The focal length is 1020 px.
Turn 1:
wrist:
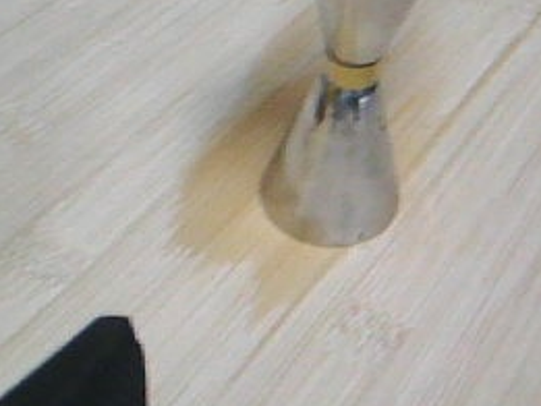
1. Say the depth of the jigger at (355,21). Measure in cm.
23.8 centimetres.
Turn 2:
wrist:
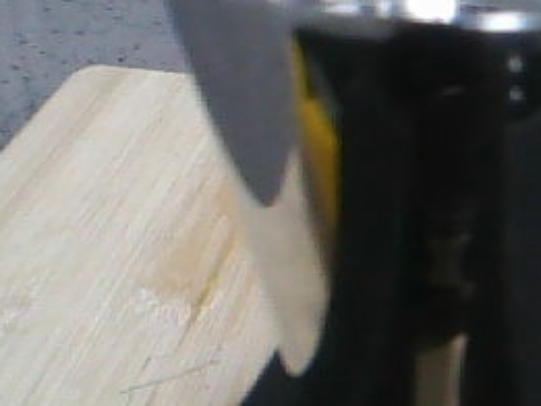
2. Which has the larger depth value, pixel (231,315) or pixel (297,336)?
It's pixel (231,315).
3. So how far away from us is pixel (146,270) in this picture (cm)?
Roughly 25.1 centimetres from the viewpoint.
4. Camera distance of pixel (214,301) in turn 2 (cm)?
Its depth is about 24.0 centimetres.
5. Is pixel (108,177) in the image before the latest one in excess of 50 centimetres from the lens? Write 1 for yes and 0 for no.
0
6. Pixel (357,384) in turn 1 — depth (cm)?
26.3 centimetres or so.
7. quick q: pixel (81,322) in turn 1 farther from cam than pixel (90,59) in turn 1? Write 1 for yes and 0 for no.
0
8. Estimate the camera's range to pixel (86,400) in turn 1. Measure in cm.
Its depth is about 9.9 centimetres.
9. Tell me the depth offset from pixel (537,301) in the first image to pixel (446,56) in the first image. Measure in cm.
By about 6.2 centimetres.
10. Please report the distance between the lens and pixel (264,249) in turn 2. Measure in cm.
8.2 centimetres, roughly.
